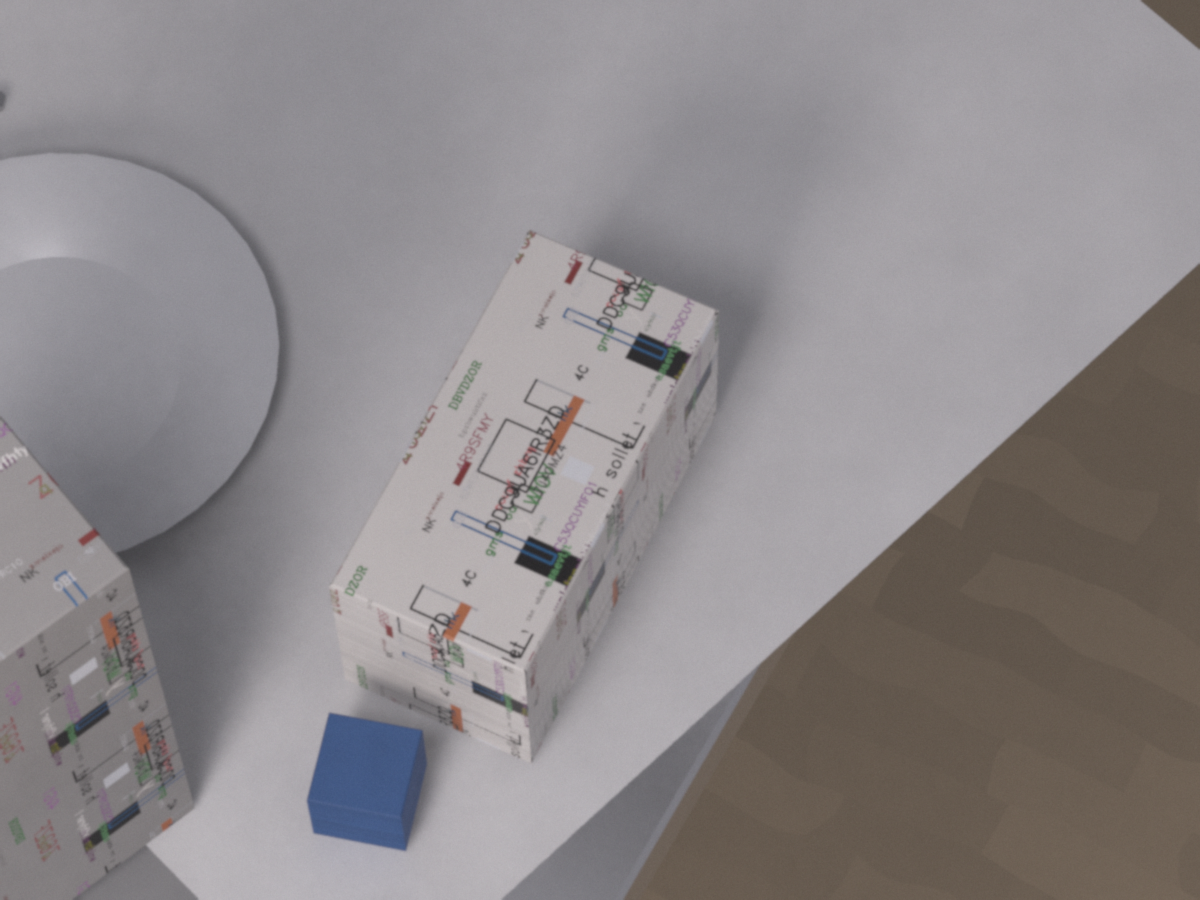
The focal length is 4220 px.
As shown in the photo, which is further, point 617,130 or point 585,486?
point 617,130

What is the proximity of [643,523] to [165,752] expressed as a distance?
166 millimetres

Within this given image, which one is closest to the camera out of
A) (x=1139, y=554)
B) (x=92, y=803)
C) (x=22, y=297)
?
(x=92, y=803)

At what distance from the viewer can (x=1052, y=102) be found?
1371mm

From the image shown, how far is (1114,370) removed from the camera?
237.1 cm

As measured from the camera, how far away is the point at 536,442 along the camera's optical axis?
1.239 meters

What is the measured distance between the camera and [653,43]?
138.2 cm

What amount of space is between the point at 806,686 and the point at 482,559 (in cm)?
108.2

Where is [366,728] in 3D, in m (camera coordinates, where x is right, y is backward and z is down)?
(-0.069, -1.248, 0.082)

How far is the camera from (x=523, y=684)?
121.7 cm

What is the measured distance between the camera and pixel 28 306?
1.338m

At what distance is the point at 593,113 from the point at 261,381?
147 mm

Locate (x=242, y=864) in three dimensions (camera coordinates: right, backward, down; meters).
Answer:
(-0.107, -1.261, 0.124)

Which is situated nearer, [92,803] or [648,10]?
[92,803]

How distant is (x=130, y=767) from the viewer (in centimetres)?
121.0

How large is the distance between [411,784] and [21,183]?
24.6 cm

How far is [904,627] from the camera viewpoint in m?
2.305

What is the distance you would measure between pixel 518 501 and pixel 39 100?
9.84 inches

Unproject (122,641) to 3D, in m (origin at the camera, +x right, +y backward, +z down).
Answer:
(-0.129, -1.140, 0.052)

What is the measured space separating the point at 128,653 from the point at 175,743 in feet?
0.252

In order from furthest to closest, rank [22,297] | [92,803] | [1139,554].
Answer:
[1139,554] → [22,297] → [92,803]

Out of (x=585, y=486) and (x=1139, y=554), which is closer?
(x=585, y=486)

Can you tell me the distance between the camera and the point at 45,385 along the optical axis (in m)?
1.326
